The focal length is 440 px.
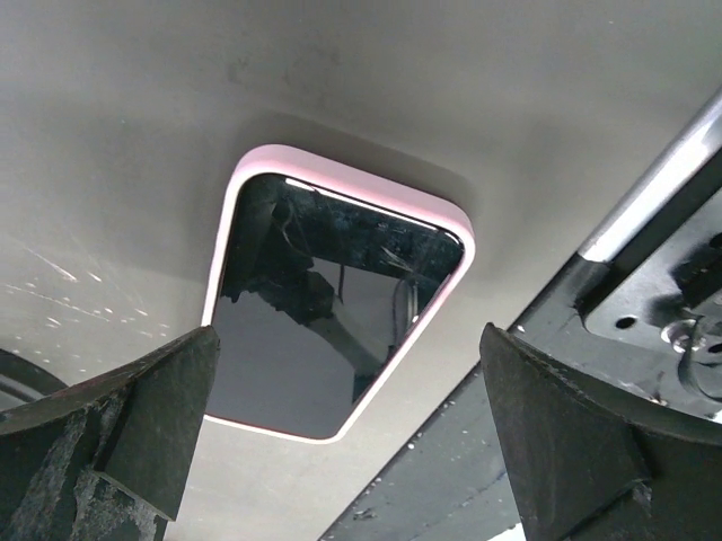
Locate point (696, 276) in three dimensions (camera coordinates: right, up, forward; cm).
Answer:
(10.9, -0.1, 14.2)

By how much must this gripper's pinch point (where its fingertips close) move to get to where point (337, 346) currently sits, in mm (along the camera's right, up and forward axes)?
(-5, -8, 24)

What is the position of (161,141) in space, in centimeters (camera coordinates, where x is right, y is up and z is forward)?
(-5.6, 3.8, 12.4)

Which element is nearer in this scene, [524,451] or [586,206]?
[524,451]

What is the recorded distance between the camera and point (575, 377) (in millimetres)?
100

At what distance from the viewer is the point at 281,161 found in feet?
0.39

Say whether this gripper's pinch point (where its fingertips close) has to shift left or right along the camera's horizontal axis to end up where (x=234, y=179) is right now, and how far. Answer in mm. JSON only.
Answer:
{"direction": "left", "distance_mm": 31}

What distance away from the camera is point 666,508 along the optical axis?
6.3cm

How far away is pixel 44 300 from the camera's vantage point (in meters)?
0.17

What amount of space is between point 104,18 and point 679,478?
0.468 ft

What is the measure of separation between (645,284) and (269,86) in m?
0.13

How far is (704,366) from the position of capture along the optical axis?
16.7 cm

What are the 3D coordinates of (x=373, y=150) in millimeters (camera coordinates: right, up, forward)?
(4, 35, 123)

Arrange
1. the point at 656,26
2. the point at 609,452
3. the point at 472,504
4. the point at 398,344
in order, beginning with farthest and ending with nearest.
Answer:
the point at 472,504 → the point at 398,344 → the point at 656,26 → the point at 609,452

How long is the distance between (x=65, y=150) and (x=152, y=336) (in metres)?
0.09

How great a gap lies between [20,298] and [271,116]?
0.444ft

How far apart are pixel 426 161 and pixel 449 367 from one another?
10.2 centimetres

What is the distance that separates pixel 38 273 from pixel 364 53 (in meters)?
0.14

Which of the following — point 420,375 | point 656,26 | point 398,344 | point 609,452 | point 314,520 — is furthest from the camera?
point 314,520

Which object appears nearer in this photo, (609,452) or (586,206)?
(609,452)

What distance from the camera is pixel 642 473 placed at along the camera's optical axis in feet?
0.22

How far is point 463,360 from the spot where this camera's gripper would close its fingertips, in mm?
64

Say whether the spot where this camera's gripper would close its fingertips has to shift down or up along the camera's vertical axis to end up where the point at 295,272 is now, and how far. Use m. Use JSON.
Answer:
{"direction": "up", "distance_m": 0.021}

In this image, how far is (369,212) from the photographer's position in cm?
12.6

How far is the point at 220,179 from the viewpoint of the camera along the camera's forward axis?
0.13 meters

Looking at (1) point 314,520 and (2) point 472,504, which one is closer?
(2) point 472,504

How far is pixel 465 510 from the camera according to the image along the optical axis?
30.4 centimetres
